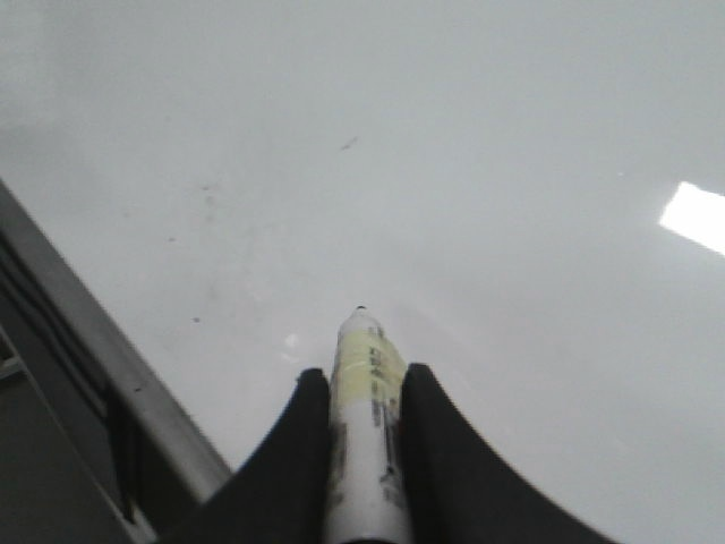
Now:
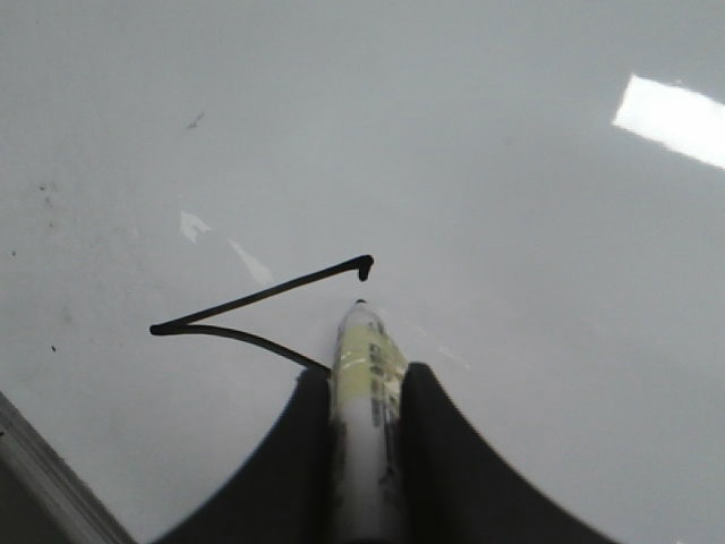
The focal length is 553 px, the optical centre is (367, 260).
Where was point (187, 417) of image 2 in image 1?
hidden
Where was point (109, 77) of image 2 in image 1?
[276, 106]
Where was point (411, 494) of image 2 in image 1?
on the gripper
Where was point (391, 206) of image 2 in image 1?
[515, 223]
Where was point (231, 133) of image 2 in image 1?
[377, 156]
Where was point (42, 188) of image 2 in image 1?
[205, 189]
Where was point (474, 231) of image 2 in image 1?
[591, 249]
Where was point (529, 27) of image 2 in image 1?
[648, 90]
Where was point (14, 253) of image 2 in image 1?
[172, 239]
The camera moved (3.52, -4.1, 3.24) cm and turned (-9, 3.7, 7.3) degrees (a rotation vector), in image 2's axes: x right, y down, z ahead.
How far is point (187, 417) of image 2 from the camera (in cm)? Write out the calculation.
Same point in image 1: hidden, so can't triangulate
Estimated depth ≈ 22.2 cm
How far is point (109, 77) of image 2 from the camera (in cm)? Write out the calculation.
Same point in image 1: (276, 106)
Lens distortion: small
Without the rotation = (276, 106) rotated by (9, -3.7, -7.3) degrees = (206, 21)
Shift in x = 206 - 109 = 97 px
Pixels from centre = 206 - 367 = -161 px
Depth = (focal length * move right - pixels from centre * move ahead) / shift = (553 * 3.52 - (-161) * 3.24) / 97 = (1946.56 - (-521.64)) / 97 = 2468.2 / 97 = 25.4 cm
